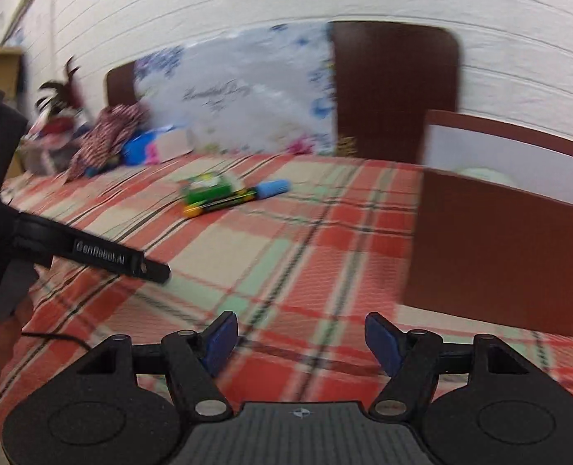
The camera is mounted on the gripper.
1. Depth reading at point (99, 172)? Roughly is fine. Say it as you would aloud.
five hundred seventy-eight millimetres
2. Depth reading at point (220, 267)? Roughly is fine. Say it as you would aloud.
two hundred fifty-three millimetres
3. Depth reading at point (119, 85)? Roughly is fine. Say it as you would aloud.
six hundred forty millimetres
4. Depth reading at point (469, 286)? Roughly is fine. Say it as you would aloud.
one hundred fifty-eight millimetres
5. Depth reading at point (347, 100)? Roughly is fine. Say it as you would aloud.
four hundred fifty-five millimetres
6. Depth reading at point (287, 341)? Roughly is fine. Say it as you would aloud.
one hundred seventy-nine millimetres
